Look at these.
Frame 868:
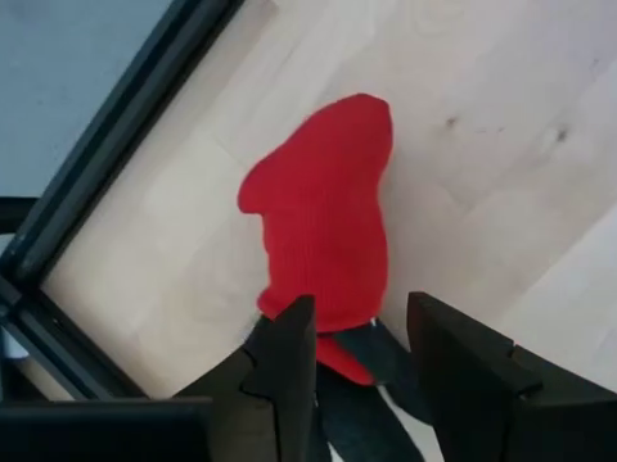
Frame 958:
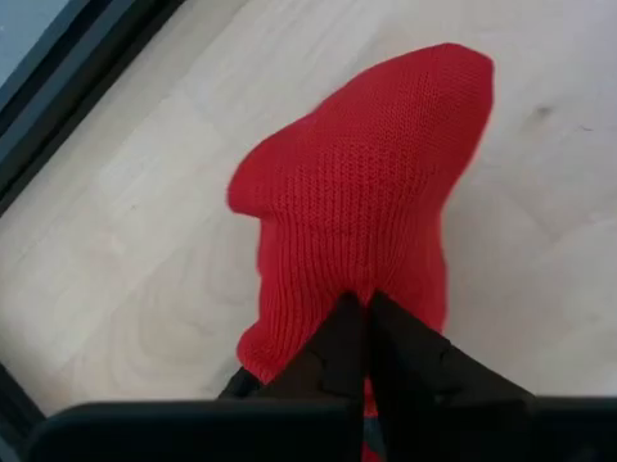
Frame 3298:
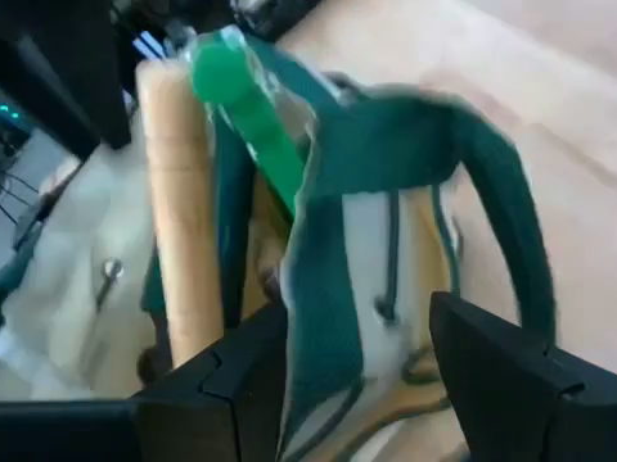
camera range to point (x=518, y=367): 6 cm
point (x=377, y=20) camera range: 37 cm
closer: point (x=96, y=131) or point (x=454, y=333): Point (x=454, y=333)
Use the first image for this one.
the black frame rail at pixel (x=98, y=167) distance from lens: 22 cm
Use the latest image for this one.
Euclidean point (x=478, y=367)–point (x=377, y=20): 37 cm
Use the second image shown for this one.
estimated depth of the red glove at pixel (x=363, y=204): 9 cm
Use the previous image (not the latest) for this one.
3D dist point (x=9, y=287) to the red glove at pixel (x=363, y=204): 17 cm
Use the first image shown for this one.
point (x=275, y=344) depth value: 8 cm
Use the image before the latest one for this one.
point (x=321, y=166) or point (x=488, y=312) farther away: Point (x=488, y=312)
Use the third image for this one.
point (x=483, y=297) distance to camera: 21 cm
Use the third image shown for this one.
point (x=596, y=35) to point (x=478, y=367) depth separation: 16 cm
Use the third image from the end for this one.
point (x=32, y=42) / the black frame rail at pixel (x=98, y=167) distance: 105 cm
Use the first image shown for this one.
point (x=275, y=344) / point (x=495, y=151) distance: 16 cm
